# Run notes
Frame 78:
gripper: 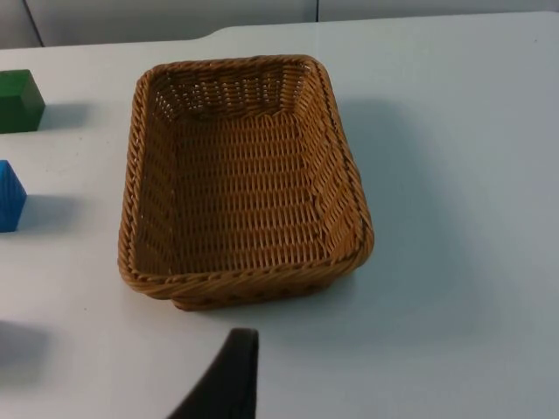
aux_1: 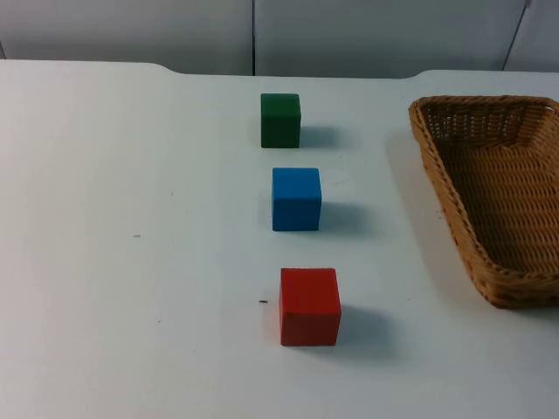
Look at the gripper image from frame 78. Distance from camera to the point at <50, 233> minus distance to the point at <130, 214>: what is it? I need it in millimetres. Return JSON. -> {"estimate_mm": 77}
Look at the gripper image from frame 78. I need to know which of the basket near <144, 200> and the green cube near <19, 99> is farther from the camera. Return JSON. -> {"estimate": "green cube"}
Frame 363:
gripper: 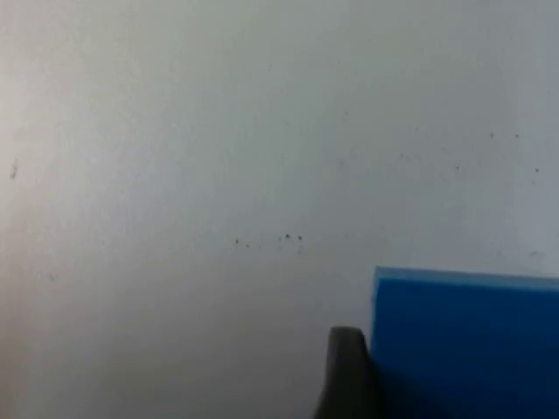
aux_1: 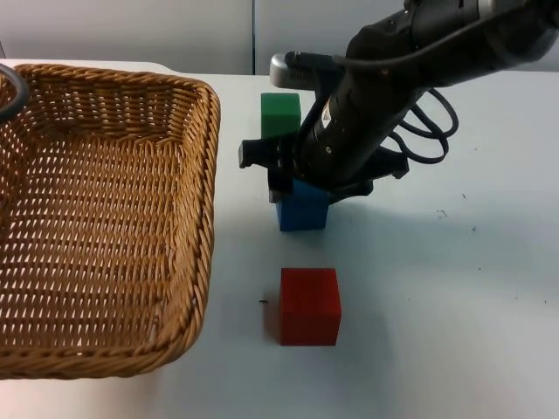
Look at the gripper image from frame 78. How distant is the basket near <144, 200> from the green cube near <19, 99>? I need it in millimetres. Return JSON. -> {"estimate_mm": 237}
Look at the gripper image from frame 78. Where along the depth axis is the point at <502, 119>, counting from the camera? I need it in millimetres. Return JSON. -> {"estimate_mm": 605}
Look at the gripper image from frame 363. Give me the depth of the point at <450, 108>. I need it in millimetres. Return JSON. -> {"estimate_mm": 152}
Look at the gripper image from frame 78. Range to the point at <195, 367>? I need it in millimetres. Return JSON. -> {"estimate_mm": 410}
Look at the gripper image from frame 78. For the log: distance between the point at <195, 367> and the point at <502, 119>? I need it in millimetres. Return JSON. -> {"estimate_mm": 432}
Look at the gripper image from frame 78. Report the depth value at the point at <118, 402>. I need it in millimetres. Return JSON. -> {"estimate_mm": 393}
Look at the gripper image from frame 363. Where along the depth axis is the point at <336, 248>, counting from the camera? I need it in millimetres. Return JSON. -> {"estimate_mm": 154}
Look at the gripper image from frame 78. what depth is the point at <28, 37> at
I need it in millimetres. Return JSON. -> {"estimate_mm": 792}
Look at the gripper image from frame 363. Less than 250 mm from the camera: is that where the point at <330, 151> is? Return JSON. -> {"estimate": true}
